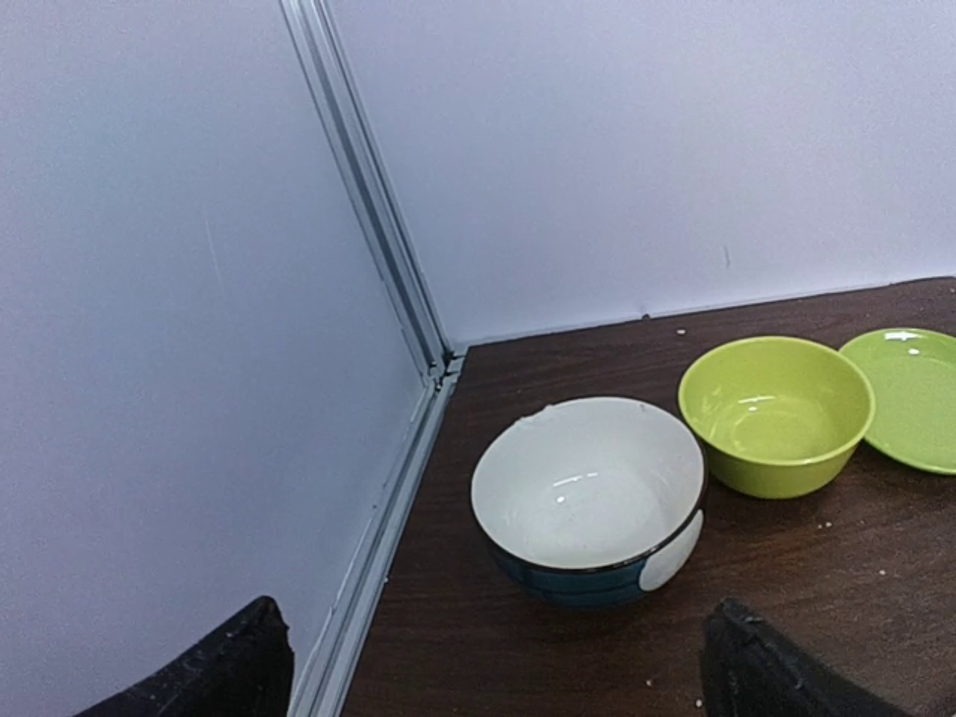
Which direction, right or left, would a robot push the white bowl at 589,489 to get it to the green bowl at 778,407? right
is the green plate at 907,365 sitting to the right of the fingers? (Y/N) Y
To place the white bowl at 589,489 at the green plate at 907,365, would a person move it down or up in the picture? up
